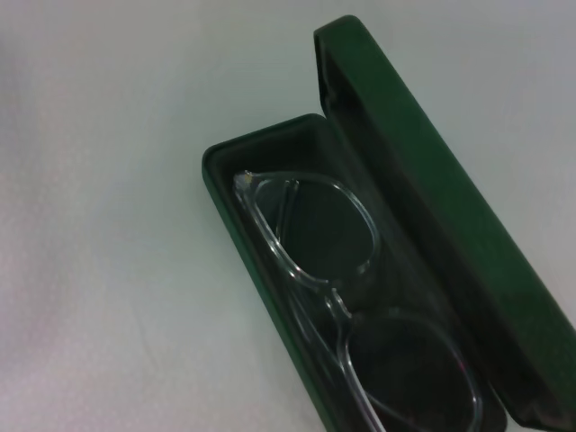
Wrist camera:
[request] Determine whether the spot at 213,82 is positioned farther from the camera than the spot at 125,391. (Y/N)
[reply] Y
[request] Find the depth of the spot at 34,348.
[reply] Depth: 21.7 cm.
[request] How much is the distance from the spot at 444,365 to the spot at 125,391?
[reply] 12.7 cm
